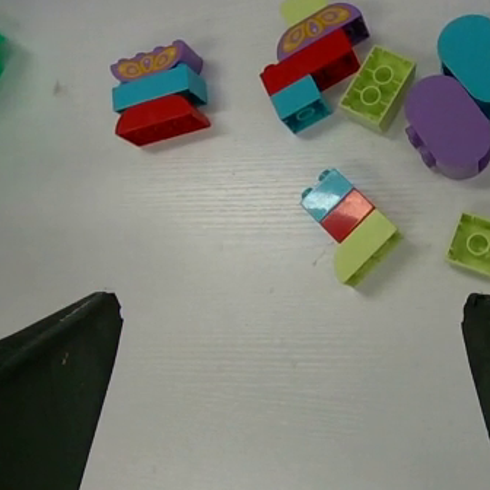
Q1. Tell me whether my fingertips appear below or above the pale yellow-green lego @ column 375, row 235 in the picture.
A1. Below

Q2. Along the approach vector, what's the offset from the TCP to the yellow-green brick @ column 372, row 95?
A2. 23.2 cm

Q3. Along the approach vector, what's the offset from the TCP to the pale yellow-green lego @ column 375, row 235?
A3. 14.1 cm

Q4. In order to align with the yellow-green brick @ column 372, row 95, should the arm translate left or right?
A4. Right

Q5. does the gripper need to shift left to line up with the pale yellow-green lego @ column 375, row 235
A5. No

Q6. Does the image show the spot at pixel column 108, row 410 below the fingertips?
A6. Yes

